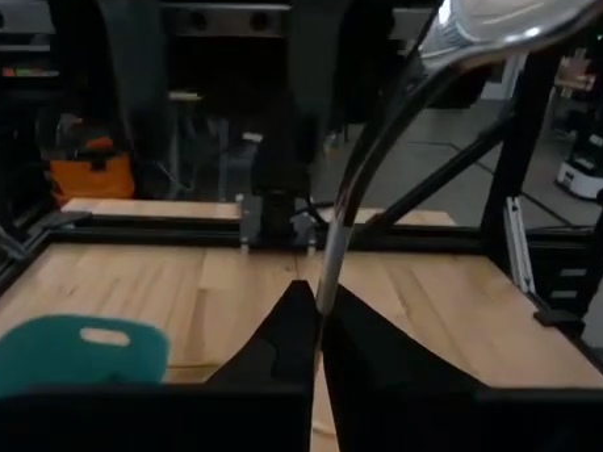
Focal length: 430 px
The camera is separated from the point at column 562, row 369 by 498 millimetres.
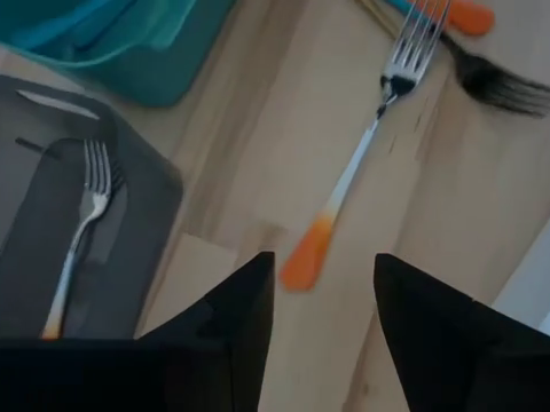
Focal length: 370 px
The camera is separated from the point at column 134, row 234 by 259 millimetres.
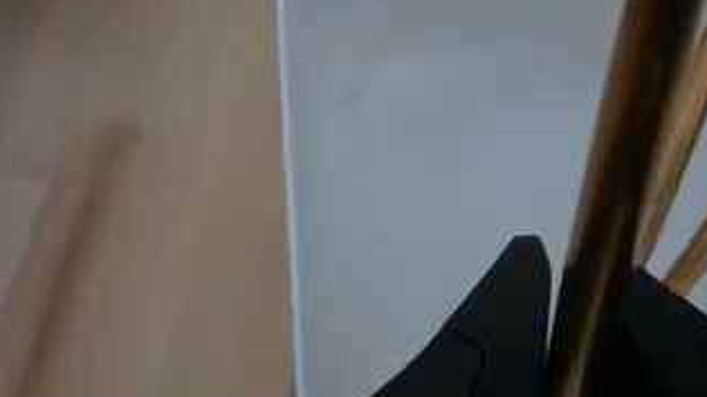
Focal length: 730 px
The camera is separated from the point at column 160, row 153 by 252 millimetres.
